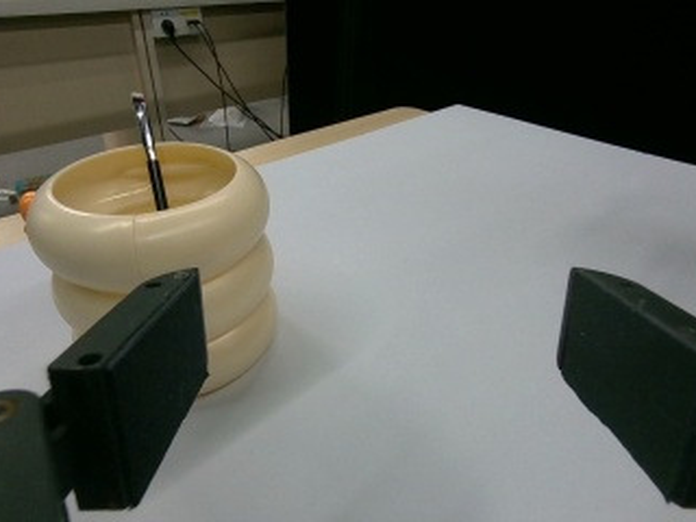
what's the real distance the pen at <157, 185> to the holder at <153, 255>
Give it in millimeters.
60
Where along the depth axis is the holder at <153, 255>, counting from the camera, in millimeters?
179
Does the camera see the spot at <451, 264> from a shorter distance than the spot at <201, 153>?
nope
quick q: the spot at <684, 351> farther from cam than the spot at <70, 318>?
nope
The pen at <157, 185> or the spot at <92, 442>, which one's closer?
spot at <92, 442>
